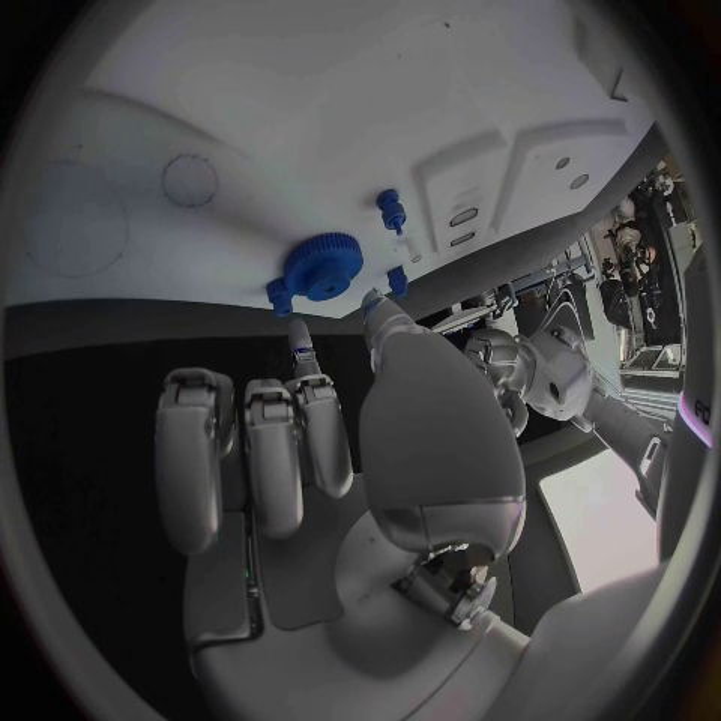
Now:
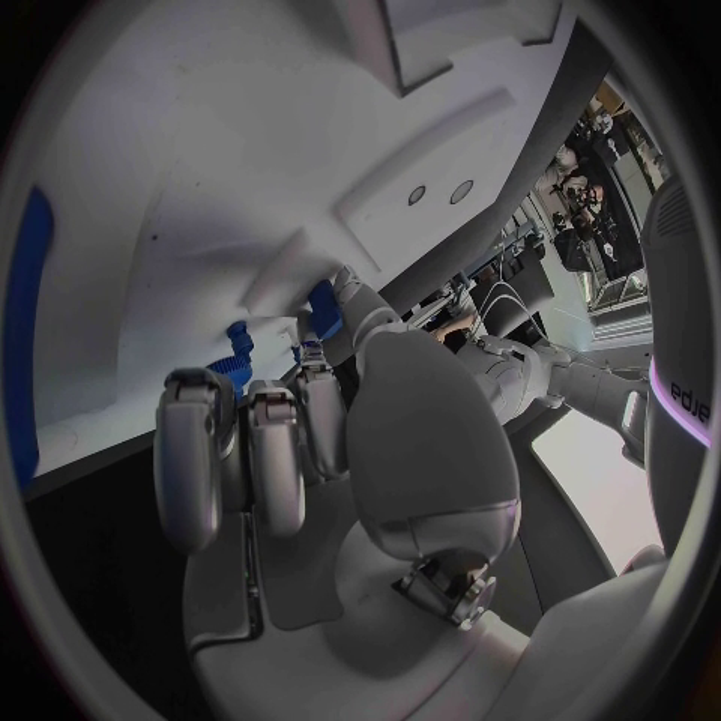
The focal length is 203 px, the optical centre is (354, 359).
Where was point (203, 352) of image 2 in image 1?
[345, 203]
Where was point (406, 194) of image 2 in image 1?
[557, 158]
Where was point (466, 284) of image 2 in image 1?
[512, 299]
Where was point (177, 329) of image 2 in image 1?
[364, 140]
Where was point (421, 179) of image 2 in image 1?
[569, 152]
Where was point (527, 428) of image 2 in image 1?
[538, 466]
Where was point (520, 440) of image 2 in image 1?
[528, 476]
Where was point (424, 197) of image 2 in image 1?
[561, 169]
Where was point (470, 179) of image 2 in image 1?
[586, 175]
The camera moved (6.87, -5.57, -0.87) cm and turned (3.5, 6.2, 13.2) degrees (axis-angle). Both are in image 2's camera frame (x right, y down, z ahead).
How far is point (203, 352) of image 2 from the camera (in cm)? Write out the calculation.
Match in image 1: (345, 203)
Lens distortion: too large to triangulate
Estimated depth ≈ 11.2 cm
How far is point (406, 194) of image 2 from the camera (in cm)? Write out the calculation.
Match in image 1: (557, 158)
Lens distortion: too large to triangulate
Estimated depth ≈ 9.2 cm
